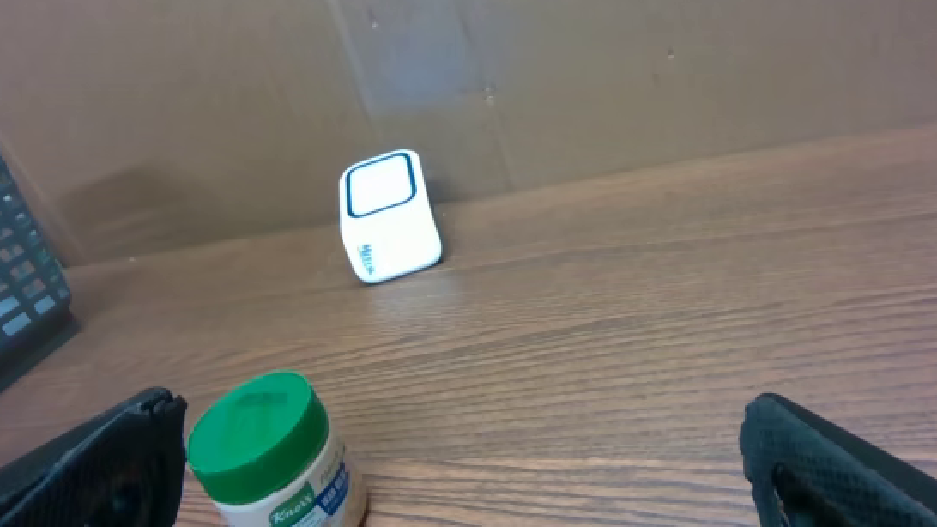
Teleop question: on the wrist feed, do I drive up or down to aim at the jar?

down

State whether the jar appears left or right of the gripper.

left

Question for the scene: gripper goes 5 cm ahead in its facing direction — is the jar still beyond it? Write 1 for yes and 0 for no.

1

